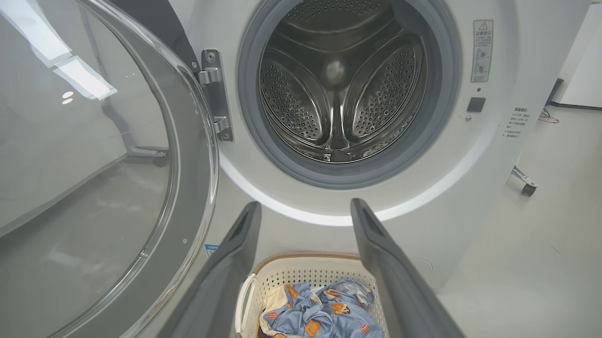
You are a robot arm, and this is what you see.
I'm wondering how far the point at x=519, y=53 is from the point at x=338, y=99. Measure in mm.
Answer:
Approx. 383 millimetres
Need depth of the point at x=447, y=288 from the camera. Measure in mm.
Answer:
Approx. 569 millimetres
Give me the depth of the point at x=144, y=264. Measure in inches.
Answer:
Approx. 8.9 inches
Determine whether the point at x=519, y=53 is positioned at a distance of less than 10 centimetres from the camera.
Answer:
Nope
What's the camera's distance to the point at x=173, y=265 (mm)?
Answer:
Approx. 211 millimetres
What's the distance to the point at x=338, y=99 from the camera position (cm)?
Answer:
Approx. 62.6 centimetres
